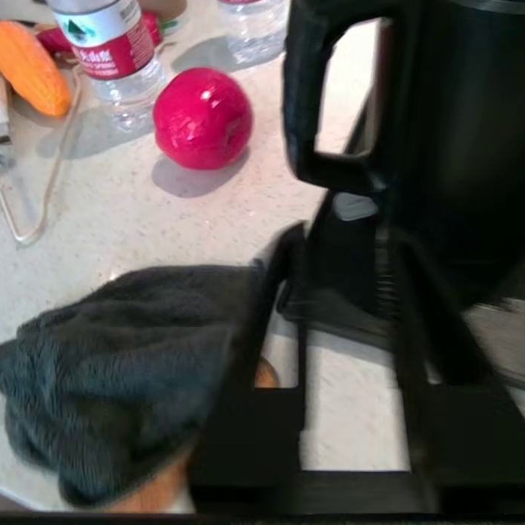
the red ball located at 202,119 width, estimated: 77 mm.
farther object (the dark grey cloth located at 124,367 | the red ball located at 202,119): The red ball.
